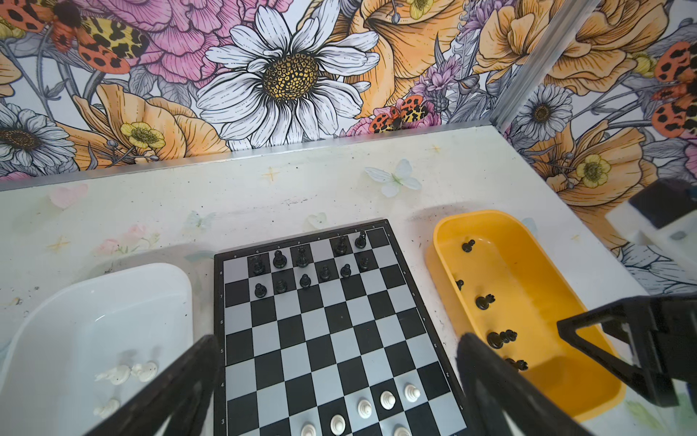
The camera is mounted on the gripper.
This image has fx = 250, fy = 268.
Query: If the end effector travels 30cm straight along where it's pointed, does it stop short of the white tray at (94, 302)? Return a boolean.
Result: false
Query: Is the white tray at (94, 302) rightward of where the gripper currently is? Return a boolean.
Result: false
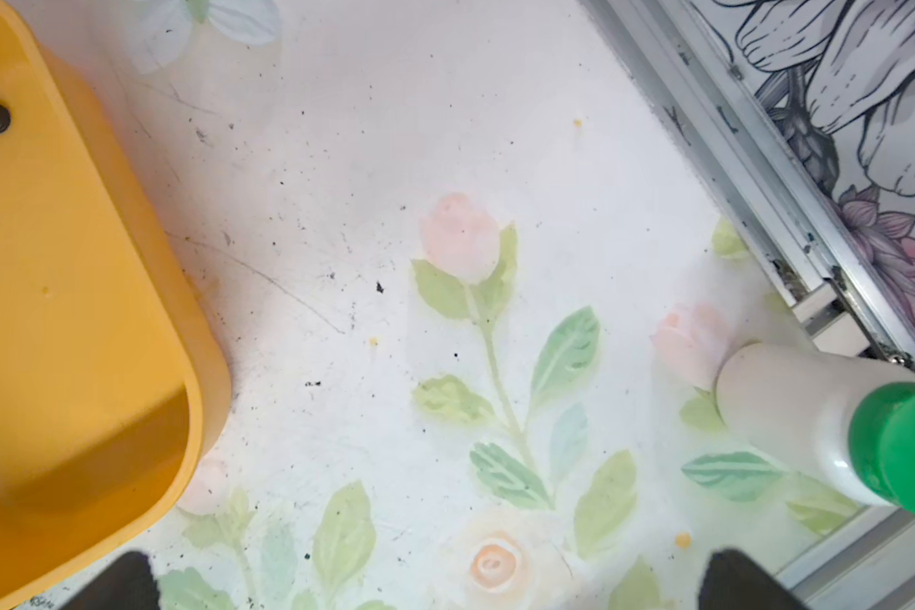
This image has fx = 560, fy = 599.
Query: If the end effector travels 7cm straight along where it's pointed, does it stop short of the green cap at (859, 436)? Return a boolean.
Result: true
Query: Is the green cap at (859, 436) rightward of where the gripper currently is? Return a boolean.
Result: true
